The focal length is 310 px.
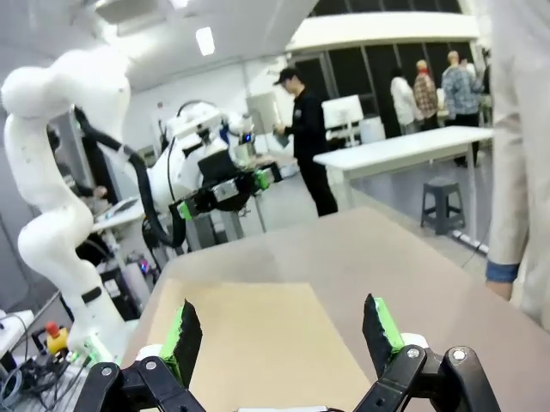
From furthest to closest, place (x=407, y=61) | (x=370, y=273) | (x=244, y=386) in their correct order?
(x=407, y=61) → (x=370, y=273) → (x=244, y=386)

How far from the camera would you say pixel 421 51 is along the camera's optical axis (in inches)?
236.78

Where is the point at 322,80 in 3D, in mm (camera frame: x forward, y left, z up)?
(5781, -953, 2671)

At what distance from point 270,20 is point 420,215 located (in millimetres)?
3101

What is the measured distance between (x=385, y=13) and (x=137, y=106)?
5518 mm

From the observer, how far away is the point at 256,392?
0.766 ft

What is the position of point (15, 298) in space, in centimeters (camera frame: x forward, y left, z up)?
(254.6, 292.3, -94.2)

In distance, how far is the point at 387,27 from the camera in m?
5.624

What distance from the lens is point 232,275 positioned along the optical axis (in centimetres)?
67.5

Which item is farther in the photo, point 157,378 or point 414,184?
point 414,184

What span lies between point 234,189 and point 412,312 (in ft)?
1.006

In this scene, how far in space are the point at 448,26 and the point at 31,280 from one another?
945.5 centimetres

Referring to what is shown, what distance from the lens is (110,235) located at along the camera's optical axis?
2.076 metres

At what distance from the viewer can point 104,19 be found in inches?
84.85

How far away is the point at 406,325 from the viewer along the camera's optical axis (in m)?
0.385

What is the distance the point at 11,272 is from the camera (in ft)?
8.513

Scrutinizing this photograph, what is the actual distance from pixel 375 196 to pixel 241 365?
12.162 ft

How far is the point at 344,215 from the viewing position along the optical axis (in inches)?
33.76

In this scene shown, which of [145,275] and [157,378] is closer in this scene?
[157,378]

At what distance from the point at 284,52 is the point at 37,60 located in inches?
177.16

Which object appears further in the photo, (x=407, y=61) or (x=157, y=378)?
(x=407, y=61)

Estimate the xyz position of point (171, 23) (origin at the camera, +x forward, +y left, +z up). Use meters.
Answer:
(2.871, 1.139, 2.110)

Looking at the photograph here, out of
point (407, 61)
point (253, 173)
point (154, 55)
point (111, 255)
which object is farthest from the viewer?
point (407, 61)
